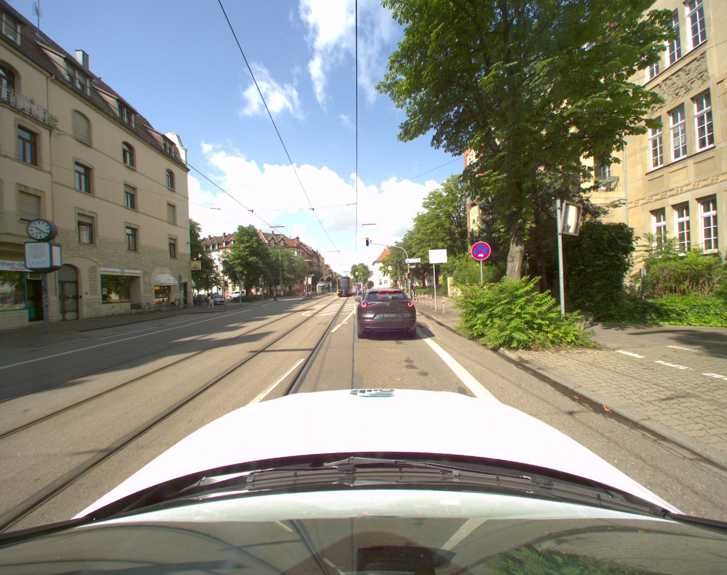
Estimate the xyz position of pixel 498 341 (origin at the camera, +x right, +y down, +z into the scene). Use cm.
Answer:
(308, 131, 646)

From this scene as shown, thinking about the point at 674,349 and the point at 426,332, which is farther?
the point at 426,332

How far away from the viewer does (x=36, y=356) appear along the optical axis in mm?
8244

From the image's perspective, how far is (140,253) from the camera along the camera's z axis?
913 inches

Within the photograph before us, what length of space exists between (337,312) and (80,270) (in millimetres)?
17446

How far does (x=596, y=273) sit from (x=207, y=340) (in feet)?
41.5

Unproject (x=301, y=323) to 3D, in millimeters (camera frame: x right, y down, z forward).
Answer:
(-3021, 1696, 12281)

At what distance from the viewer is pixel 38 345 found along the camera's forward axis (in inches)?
408

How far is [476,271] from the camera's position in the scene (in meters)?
18.1

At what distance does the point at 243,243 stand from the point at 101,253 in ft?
91.8

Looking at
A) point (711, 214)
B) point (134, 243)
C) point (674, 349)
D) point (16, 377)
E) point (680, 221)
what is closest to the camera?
point (674, 349)

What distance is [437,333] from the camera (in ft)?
29.5

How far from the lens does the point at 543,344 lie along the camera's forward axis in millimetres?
6169

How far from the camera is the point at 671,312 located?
806 centimetres

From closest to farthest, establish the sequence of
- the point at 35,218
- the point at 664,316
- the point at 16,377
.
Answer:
the point at 16,377 → the point at 664,316 → the point at 35,218

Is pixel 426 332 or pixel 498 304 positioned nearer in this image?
pixel 498 304

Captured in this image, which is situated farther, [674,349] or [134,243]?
[134,243]

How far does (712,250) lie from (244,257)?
163 feet

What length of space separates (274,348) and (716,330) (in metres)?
10.9

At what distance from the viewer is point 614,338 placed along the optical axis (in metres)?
6.45

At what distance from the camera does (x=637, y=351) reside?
536cm

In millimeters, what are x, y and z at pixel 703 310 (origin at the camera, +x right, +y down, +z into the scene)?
(9557, 695, 7755)

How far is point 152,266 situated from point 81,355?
20.5 meters
